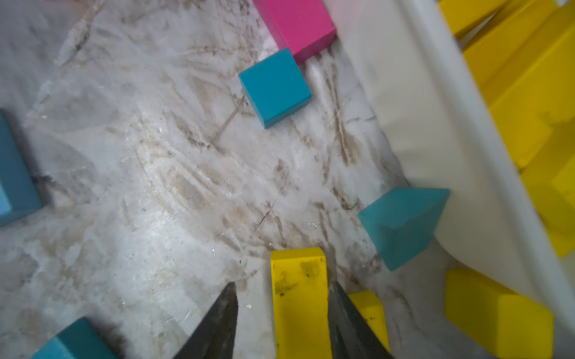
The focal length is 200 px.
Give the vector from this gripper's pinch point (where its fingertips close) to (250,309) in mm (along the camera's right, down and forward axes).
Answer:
(-20, 22, 25)

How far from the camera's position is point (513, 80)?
9.0cm

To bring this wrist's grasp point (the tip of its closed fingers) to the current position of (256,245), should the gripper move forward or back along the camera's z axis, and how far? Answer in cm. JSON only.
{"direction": "forward", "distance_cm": 2.5}

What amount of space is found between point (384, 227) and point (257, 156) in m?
0.077

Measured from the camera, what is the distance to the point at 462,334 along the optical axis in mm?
128

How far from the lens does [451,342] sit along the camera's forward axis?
0.419 ft

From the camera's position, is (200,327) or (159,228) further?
(159,228)

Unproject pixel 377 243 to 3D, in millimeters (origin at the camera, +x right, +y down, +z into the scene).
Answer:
(55, 35, 117)

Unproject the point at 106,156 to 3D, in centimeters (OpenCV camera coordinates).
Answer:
(-10.1, -1.2, 11.6)

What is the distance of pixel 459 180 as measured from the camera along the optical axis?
0.078 meters

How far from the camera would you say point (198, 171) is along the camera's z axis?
0.119 m

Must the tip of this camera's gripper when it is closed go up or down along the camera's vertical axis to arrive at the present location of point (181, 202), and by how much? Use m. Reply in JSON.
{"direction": "up", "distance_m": 0.038}

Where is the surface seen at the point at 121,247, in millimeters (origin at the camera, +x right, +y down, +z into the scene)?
(-93, 37, 116)

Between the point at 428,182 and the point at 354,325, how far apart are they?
7.2 centimetres

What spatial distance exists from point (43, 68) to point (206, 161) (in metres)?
0.103

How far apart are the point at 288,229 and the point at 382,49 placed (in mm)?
96

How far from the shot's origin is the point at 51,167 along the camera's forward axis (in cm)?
11.4

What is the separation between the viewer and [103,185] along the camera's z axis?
115mm

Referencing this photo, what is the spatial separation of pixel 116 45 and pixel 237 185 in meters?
0.102

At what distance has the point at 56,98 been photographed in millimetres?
114

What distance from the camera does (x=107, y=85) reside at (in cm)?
11.6

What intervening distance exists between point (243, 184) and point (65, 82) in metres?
0.114

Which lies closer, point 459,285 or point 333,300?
point 333,300

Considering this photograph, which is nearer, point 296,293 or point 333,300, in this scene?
point 333,300

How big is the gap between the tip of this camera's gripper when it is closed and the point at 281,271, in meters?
0.013
